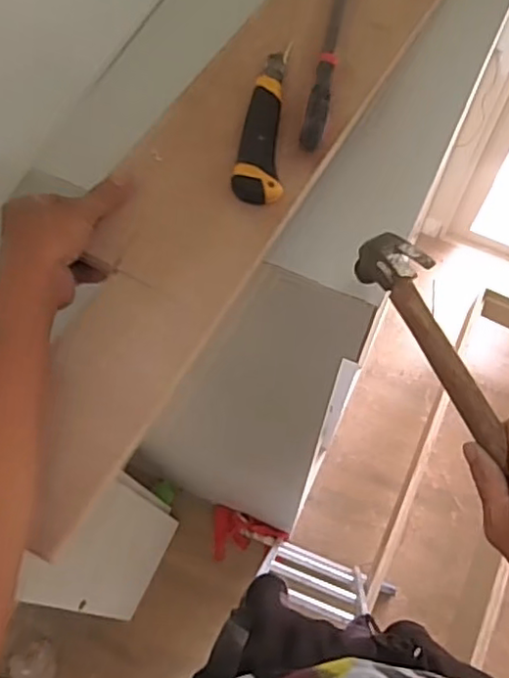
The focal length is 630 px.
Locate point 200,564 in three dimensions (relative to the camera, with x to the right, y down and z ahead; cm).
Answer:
(-19.9, 84.3, 238.1)

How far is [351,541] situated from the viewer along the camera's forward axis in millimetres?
2438

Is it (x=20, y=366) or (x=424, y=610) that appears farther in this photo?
(x=424, y=610)

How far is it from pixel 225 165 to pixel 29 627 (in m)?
2.22

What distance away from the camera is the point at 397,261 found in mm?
414

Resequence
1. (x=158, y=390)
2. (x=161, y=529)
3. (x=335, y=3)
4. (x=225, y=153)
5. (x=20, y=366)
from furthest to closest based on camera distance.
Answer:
(x=161, y=529) → (x=335, y=3) → (x=225, y=153) → (x=158, y=390) → (x=20, y=366)

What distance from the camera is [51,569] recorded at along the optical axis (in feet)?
6.71

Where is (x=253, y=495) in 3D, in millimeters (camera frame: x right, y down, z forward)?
(-2, 563, 2266)

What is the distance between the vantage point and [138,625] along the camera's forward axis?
2343 mm

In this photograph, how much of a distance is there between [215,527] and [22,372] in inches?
82.75

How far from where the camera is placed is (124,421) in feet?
1.48

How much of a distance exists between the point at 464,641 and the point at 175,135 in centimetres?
212.6

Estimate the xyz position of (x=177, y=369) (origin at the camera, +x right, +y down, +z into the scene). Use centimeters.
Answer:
(-5.7, 2.3, 47.5)

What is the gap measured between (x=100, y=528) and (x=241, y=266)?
1882 millimetres

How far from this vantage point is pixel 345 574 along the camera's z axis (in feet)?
7.14

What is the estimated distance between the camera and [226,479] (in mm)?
2250

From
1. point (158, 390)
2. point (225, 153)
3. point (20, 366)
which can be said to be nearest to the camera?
point (20, 366)

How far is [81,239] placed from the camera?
1.623 ft

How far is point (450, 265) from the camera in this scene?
267.2cm

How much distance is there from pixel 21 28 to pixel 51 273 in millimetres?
266

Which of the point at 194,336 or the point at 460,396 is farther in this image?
the point at 194,336

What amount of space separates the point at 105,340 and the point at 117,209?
0.375 feet

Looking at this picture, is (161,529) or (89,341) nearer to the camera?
(89,341)
